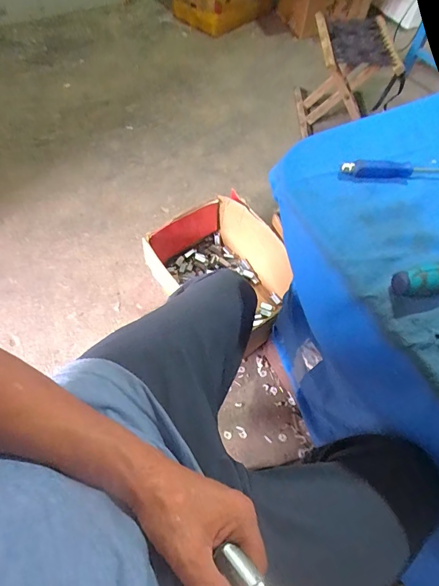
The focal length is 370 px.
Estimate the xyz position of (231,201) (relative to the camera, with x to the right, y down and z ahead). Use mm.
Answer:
(34, -254, 1040)

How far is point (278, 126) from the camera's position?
150.3cm

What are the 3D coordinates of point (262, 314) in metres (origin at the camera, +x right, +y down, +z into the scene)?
(0.122, 0.060, 1.065)

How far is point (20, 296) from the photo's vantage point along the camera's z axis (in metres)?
1.09

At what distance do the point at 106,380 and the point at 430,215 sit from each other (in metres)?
0.43

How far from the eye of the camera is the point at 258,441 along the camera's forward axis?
3.028 ft

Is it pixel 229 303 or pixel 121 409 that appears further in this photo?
pixel 229 303

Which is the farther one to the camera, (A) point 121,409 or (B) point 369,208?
(B) point 369,208

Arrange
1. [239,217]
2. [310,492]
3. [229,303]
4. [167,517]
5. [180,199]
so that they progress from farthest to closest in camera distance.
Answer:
1. [180,199]
2. [239,217]
3. [229,303]
4. [310,492]
5. [167,517]

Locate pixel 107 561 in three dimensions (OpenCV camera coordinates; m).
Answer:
(-0.072, 0.172, 0.240)

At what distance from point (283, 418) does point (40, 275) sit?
2.623ft

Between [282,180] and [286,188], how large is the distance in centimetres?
1.4

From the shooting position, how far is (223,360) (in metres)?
0.51

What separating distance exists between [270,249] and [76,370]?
0.73 m

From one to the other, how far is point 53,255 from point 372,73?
123.2cm

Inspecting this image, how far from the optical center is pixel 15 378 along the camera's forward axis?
11.74 inches

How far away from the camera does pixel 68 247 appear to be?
3.825 feet

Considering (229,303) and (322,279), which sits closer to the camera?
(322,279)

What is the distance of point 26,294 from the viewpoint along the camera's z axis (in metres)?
1.09

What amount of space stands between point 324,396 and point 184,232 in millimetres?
627

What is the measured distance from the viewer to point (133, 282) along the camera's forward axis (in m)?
1.12

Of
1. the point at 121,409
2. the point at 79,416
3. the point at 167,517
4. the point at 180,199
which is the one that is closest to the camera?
the point at 167,517

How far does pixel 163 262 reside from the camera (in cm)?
109.9
